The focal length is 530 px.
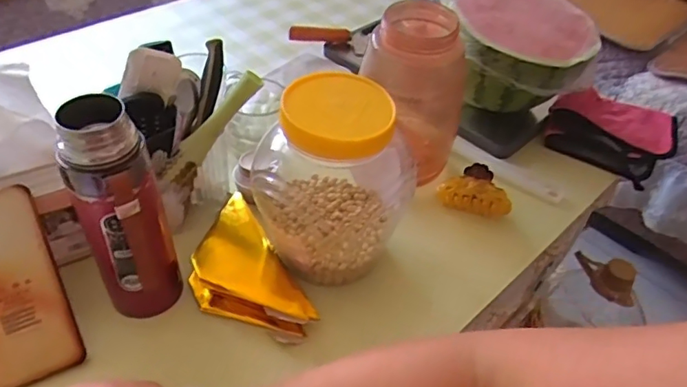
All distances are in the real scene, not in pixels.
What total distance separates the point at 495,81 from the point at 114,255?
0.468 meters

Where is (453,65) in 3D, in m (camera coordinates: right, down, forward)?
(0.115, -0.134, 0.552)

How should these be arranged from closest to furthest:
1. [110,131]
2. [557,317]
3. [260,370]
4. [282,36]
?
[110,131] → [260,370] → [282,36] → [557,317]

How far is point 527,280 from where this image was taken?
23.92 inches

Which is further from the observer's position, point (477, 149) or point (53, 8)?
point (53, 8)

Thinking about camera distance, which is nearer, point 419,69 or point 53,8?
point 419,69

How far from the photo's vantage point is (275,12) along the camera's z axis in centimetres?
92.4

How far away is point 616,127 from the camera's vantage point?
0.742 metres

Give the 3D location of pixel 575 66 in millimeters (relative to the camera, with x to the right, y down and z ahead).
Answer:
(283, -155, 646)

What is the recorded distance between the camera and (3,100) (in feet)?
1.578

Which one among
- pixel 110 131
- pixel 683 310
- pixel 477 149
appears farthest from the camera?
pixel 683 310

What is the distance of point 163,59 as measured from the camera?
494 millimetres

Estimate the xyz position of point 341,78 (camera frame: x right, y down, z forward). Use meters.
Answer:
(-0.002, -0.101, 0.463)

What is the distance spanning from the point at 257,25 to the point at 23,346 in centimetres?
64.5

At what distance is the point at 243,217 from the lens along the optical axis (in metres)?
0.560

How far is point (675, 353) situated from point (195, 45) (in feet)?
2.693

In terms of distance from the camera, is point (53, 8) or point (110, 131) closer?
point (110, 131)

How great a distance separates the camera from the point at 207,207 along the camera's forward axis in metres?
0.590

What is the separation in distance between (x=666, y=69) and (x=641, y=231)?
0.382 meters

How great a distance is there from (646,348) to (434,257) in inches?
11.37

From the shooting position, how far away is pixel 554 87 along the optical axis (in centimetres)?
66.2

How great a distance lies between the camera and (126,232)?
1.342 ft

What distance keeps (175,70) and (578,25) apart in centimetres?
51.3
